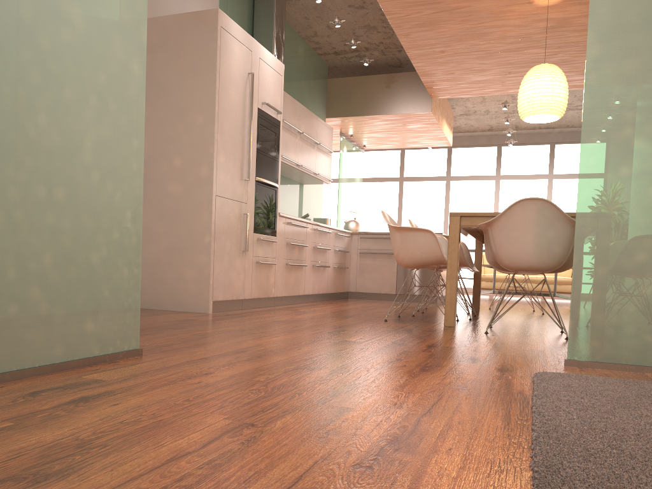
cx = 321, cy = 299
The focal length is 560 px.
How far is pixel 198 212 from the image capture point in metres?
4.29

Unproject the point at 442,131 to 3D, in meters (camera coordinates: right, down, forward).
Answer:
(1.90, -2.63, 8.83)

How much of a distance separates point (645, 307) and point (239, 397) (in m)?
1.73

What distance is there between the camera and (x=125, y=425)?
1.26m

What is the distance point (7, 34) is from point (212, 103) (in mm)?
2712

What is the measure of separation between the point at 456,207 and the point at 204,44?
8664mm

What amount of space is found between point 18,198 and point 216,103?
282cm

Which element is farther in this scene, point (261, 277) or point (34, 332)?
point (261, 277)

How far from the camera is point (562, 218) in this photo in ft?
11.3

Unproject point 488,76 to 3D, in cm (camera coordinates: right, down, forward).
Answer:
(202, -270, 682)

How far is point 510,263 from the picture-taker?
3631 mm

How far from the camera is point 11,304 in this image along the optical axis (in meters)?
1.66

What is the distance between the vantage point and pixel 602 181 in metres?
2.33

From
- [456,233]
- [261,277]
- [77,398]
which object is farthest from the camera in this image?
[261,277]

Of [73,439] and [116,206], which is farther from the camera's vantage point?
[116,206]

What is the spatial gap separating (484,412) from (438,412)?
129 millimetres

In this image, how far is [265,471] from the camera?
101 cm

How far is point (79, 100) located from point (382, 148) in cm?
877

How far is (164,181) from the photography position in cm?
439

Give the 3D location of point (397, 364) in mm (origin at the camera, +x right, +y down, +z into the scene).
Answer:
(303, 262, 2254)

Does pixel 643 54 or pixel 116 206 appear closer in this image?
pixel 116 206

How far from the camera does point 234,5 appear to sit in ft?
18.8

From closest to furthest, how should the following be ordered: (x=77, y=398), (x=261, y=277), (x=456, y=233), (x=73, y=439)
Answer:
1. (x=73, y=439)
2. (x=77, y=398)
3. (x=456, y=233)
4. (x=261, y=277)
